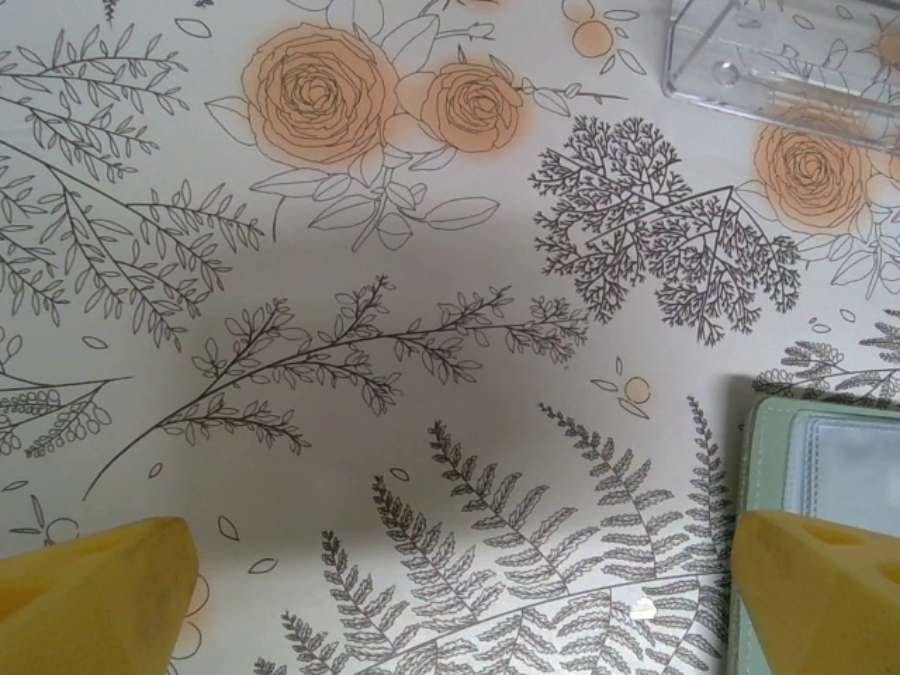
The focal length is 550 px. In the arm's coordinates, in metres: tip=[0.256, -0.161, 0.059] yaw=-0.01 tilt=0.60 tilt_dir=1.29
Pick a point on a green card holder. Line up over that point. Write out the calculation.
Green card holder: at (830, 464)
Going straight down, the gripper lands at: (430, 496)
Error right in the picture ≈ 0.105 m
Error up in the picture ≈ 0.005 m
Picture right, in the arm's axes = (cos(yaw), sin(yaw)) = (cos(-0.01), sin(-0.01)) = (1.000, -0.010)
Picture up, in the arm's axes = (-sin(yaw), cos(yaw)) = (0.010, 1.000)
Move = error right × picture right + error up × picture up = 0.105 × (1.000, -0.010) + 0.005 × (0.010, 1.000) = (0.105, 0.004) m
Target = tip + move = (0.256, -0.161) + (0.105, 0.004) = (0.361, -0.157) m
Length of the move = √(0.105² + 0.004²) = 0.105 m
Lined up to begin with (within 0.02 m)? 0.105 ≥ 0.02, so no
